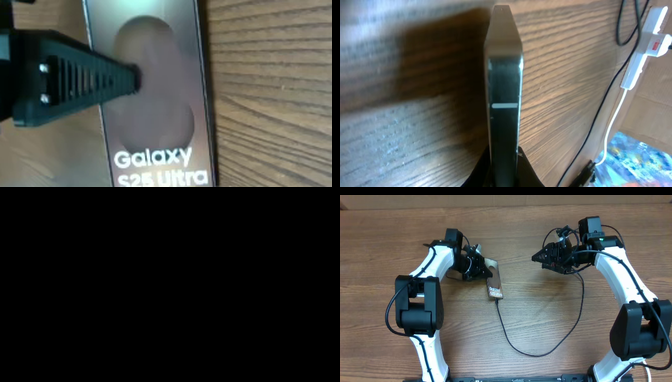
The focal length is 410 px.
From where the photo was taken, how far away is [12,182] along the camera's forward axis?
70.2cm

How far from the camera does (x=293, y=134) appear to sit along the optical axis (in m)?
0.252

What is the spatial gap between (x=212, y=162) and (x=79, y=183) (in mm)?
245

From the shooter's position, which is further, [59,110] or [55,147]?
[55,147]

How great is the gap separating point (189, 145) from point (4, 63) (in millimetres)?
139

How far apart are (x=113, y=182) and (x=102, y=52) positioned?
0.317ft

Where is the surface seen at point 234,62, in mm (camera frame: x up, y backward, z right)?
(21, -279, 46)

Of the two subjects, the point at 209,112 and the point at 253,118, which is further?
the point at 209,112

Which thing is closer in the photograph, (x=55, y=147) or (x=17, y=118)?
(x=17, y=118)

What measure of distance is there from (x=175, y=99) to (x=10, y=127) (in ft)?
1.515

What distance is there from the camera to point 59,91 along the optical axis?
27.8 cm

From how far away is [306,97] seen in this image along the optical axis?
0.796ft

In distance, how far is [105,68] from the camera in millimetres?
279

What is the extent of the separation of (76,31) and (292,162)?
279mm

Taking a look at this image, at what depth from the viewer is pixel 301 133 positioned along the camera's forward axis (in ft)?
0.811

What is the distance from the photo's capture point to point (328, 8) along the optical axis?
0.227m

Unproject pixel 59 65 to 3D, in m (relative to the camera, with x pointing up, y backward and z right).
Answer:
(0.019, -0.275, -0.073)

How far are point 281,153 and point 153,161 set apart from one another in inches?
3.56

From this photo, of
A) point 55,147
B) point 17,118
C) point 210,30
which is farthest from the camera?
point 55,147

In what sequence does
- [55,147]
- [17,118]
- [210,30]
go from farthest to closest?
[55,147]
[210,30]
[17,118]

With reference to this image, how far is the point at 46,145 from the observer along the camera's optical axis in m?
0.552

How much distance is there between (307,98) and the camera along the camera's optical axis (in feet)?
0.794

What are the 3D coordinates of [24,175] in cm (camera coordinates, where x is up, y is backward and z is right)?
(-13.4, -64.6, -23.3)
